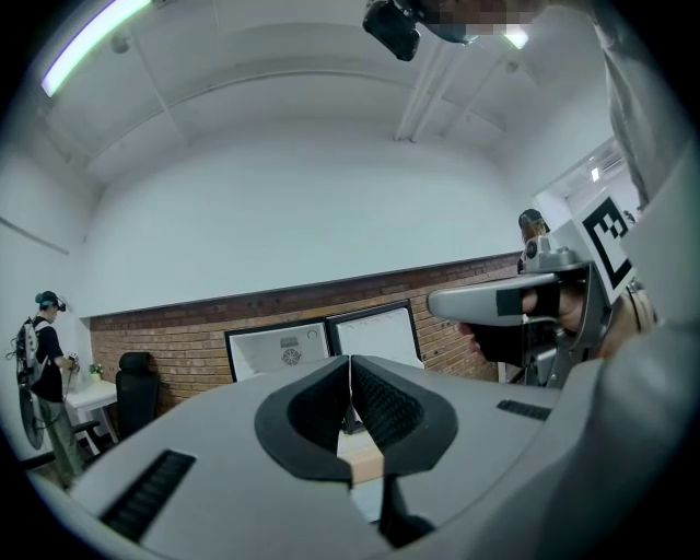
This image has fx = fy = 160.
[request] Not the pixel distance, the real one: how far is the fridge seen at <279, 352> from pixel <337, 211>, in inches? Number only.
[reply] 35.0
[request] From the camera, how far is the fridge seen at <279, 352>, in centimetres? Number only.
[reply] 73.1
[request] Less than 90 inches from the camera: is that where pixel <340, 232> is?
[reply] Yes.
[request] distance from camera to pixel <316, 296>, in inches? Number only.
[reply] 40.6
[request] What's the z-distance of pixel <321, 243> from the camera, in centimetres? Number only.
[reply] 96.7
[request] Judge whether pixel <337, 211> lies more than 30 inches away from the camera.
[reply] Yes.
